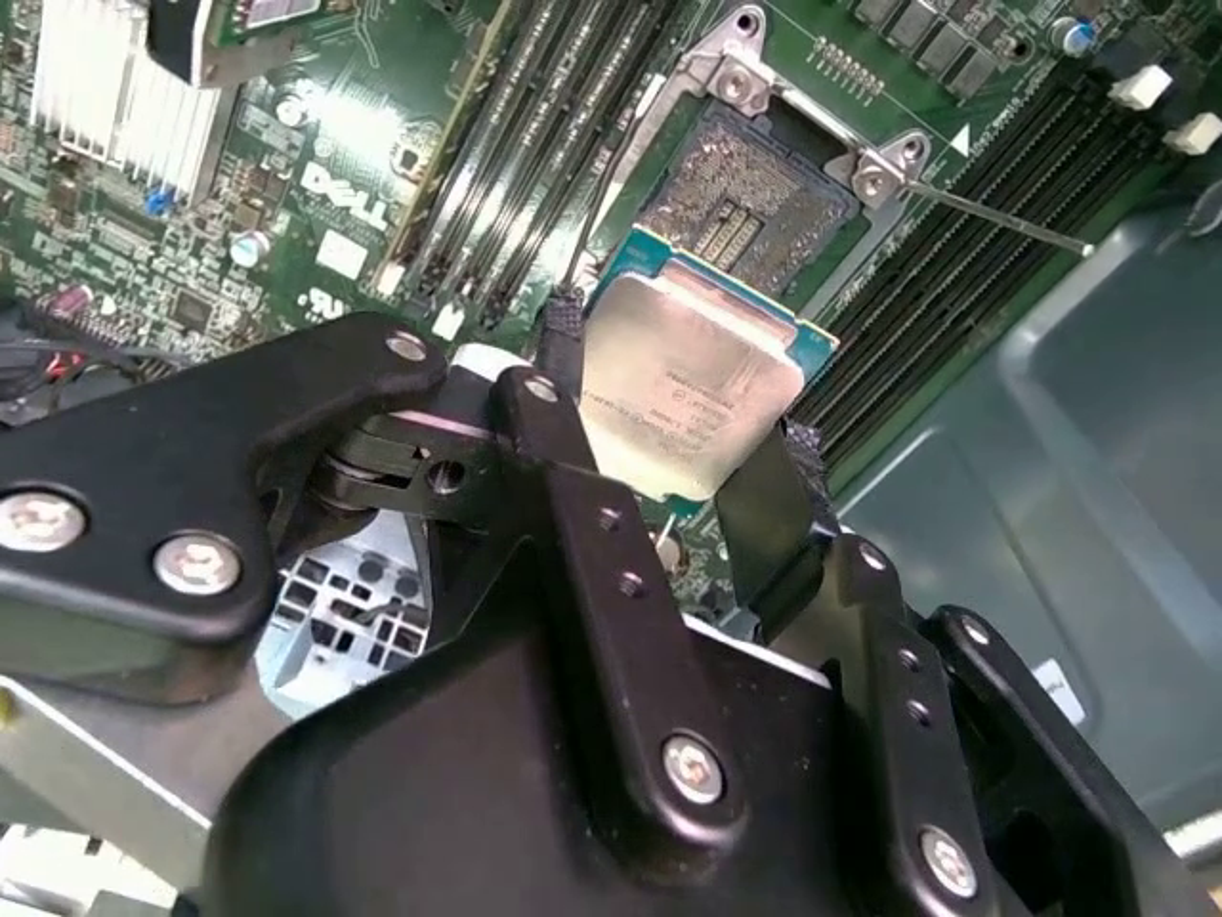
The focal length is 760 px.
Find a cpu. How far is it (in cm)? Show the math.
Location: (703, 365)
Edges: (584, 326), (766, 431)
Span in pixels = sqrt((766 - 584)**2 + (431 - 326)**2) = 210 px
True span ~ 4.2 cm
Distance = focal length * true span / span in pixels = 760 * 4.2 / 210 = 15.2 cm
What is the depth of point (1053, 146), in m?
0.197
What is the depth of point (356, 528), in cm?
10.1
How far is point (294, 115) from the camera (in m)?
0.207
